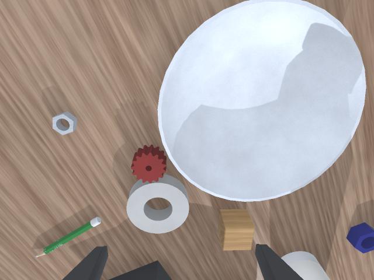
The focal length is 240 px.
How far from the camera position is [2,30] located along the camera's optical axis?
0.212 m

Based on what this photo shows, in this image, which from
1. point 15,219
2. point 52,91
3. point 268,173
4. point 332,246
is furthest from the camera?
point 332,246

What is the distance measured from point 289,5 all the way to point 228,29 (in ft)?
0.154

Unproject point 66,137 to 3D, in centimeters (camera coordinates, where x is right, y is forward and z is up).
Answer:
(-12.5, 25.3, 0.3)

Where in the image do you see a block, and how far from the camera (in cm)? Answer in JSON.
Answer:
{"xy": [236, 229], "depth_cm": 27.1}

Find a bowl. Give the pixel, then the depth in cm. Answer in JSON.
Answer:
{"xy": [261, 99], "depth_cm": 24.5}

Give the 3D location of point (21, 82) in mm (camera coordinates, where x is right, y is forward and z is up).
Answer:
(-156, 230, 54)

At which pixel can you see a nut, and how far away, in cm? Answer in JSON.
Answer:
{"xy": [60, 126], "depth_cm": 24.3}

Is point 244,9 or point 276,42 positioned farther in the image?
point 276,42

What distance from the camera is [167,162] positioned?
27.1 centimetres

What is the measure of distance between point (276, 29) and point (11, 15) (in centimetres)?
22.6

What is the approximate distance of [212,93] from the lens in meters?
0.240

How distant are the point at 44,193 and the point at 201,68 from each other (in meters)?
0.221

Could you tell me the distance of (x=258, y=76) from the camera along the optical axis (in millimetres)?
236

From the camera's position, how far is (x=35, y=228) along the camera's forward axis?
29.5 centimetres

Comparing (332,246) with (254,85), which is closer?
(254,85)

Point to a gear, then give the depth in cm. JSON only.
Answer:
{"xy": [147, 160], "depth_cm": 24.6}

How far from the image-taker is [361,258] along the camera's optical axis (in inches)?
13.68

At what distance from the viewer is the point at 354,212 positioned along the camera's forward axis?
314 mm

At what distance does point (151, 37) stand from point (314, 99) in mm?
168

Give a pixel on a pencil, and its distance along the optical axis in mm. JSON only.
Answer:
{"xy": [70, 236], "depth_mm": 292}

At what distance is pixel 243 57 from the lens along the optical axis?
9.00 inches
